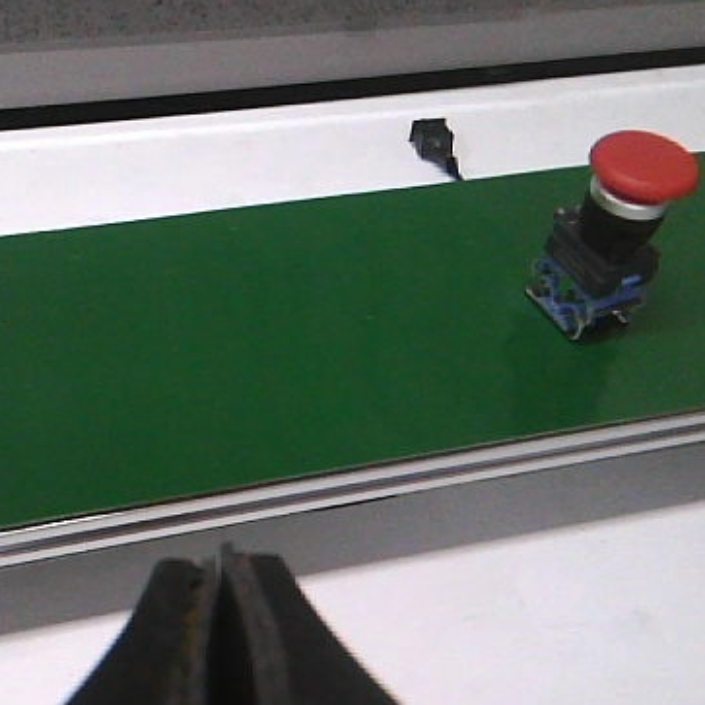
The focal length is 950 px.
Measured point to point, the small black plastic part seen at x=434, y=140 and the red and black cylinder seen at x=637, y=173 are 26.0 centimetres apart.
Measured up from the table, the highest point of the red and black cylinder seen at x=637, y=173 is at 15.2 centimetres.
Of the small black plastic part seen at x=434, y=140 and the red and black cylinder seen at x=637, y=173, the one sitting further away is the small black plastic part.
